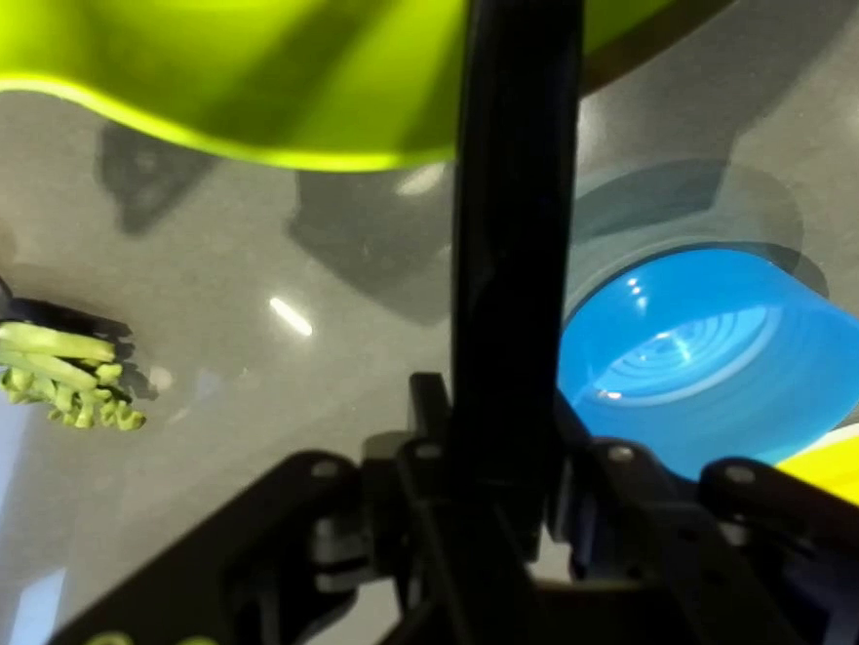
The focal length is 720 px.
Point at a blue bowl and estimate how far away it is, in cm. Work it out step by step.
Location: (715, 362)
Edges: (596, 292), (818, 437)
Apparent size = sqrt((818 - 596)**2 + (437 - 292)**2) = 265 px
Real size ~ 11.6 cm
Distance from the camera = focal length * real size / apparent size = 720 * 11.6 / 265 = 31.5 cm
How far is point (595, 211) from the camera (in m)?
0.268
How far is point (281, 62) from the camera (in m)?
0.153
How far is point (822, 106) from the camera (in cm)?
24.3
